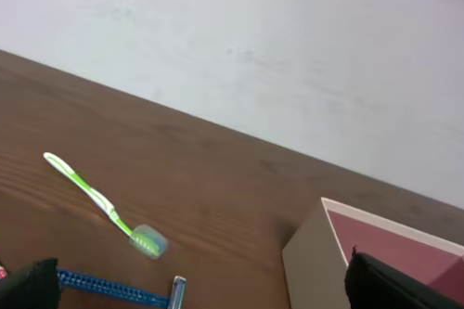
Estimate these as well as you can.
Q: which way to nudge the arm for the green-and-white toothbrush at (x=146, y=238), left or right
Answer in JSON.
A: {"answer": "left"}
Q: Estimate how much forward motion is left before the fingertips come level with the green-and-white toothbrush at (x=146, y=238). (Unit: cm) Answer in JSON.
A: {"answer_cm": 16.3}
